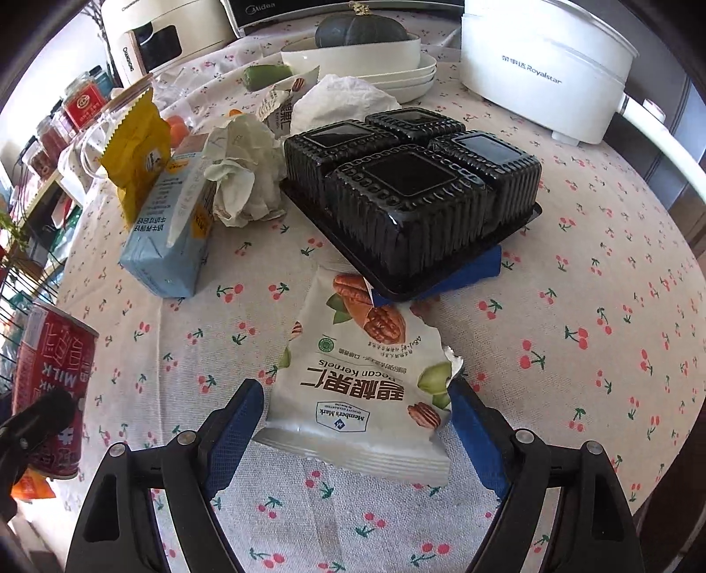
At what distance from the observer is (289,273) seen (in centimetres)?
14.9

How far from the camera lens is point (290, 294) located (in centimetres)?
14.4

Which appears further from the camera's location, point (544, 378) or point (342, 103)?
point (342, 103)

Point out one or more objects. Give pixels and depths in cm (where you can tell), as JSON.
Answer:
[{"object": "dark squash", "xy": [360, 31]}, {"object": "white pecan-kernel packet", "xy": [362, 375], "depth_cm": 11.0}, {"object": "white electric pot", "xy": [543, 66]}, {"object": "black plastic tray", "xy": [411, 190], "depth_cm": 8.5}, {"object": "light-blue carton", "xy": [172, 229], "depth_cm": 11.9}, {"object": "yellow snack bag", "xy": [135, 150]}]

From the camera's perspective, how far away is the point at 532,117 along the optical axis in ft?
0.619

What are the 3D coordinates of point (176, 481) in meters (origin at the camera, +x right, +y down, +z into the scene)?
(-0.048, 0.046, 0.050)

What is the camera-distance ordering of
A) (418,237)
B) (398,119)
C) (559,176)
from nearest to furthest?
(418,237), (398,119), (559,176)

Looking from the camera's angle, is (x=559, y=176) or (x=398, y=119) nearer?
(x=398, y=119)

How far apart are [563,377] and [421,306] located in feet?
0.268

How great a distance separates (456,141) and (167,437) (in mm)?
219

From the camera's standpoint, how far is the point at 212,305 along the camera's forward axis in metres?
0.146

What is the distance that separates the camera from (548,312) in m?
0.115

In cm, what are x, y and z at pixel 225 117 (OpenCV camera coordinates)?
(-17.1, -25.5, 26.2)

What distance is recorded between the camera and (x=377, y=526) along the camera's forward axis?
3.62 inches

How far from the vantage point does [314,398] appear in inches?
4.15

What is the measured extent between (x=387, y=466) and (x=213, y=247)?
16.8 centimetres

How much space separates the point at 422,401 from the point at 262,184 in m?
0.146

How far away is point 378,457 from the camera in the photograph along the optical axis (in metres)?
0.094
